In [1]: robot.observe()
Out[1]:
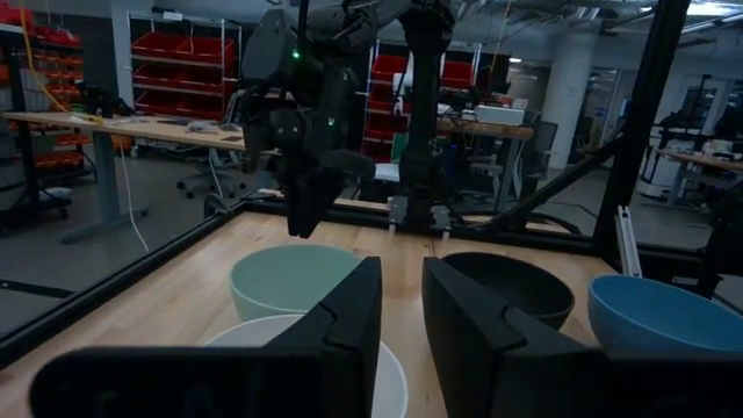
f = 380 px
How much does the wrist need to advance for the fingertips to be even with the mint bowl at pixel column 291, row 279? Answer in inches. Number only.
11.8

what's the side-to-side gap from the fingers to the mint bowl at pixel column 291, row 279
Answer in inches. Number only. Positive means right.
-4.3

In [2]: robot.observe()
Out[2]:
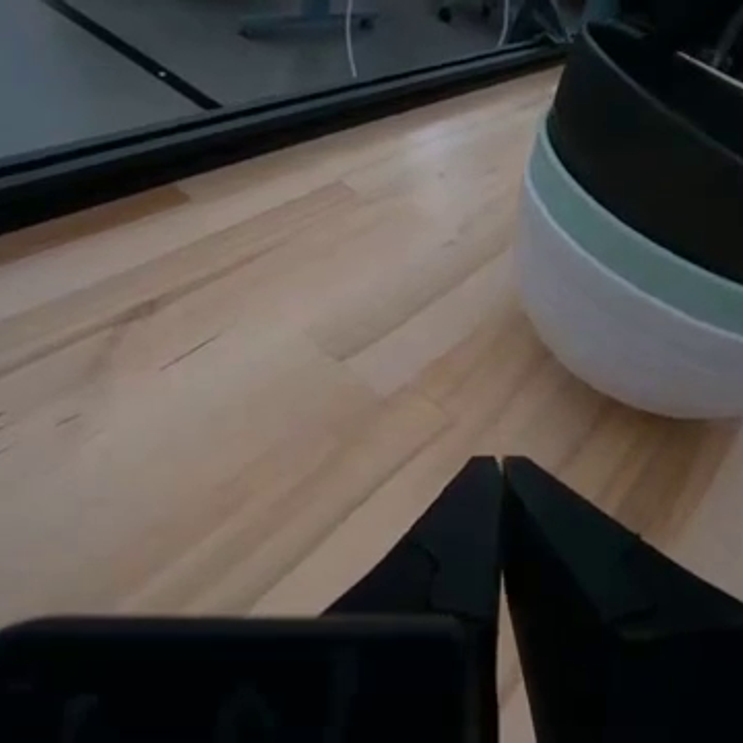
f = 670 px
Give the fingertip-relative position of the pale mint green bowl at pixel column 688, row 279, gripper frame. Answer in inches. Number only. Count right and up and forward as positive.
+2.4, +0.6, +4.0

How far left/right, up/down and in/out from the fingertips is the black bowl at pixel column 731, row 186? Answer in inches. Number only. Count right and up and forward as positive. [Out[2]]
+2.7, +1.7, +3.7

